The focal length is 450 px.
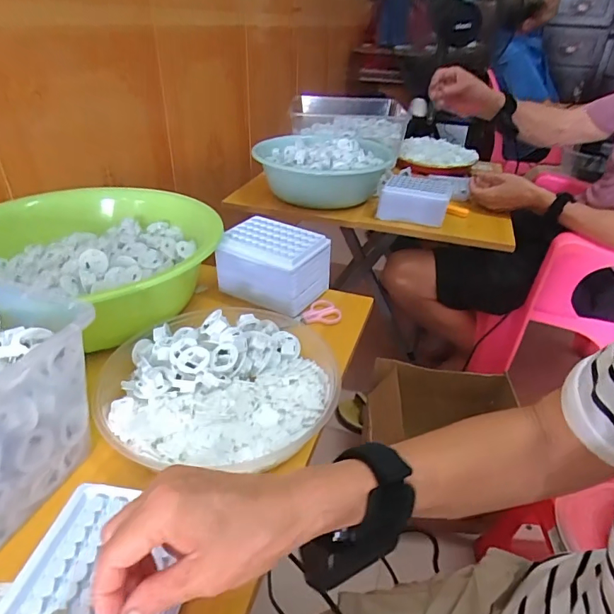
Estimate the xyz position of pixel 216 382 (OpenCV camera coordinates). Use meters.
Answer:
(-0.091, 0.075, 0.447)

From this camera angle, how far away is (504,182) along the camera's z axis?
0.913 m

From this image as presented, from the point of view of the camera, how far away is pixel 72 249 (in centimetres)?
59.9

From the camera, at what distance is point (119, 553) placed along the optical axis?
0.758 feet

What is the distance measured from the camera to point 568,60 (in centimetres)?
222.2

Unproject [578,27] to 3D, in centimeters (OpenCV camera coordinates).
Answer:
(131.3, -135.1, 216.1)

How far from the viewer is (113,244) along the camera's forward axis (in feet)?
2.052

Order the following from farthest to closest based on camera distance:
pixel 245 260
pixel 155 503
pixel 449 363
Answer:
pixel 449 363, pixel 245 260, pixel 155 503

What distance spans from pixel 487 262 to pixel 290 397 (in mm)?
649

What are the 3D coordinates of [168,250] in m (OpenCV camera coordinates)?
(-0.189, -0.078, 0.610)

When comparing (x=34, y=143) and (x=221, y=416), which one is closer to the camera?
(x=221, y=416)

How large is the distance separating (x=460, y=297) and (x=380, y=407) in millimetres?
301

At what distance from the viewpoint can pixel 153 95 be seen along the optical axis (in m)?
0.966

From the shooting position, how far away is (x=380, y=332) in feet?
3.844

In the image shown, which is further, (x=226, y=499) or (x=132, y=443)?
(x=132, y=443)

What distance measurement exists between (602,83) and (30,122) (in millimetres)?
2511

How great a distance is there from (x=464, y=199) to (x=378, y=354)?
434mm

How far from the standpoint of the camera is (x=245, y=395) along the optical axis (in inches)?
17.31

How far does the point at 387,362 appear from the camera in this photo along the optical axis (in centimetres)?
91.5

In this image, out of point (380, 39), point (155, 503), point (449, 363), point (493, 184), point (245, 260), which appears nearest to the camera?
point (155, 503)

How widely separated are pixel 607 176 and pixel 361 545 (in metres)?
1.026

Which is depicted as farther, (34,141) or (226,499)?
(34,141)

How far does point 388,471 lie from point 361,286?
0.927 meters
